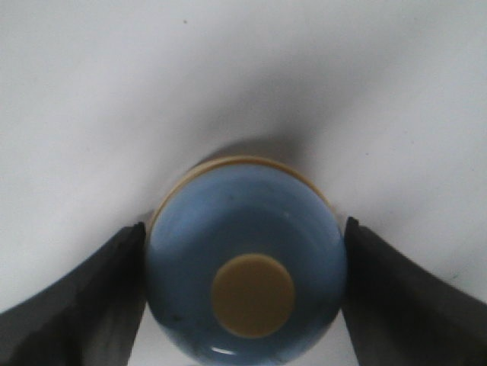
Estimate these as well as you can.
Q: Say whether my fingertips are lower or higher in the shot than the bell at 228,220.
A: lower
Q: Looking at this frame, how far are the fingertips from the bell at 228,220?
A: about 0.035m
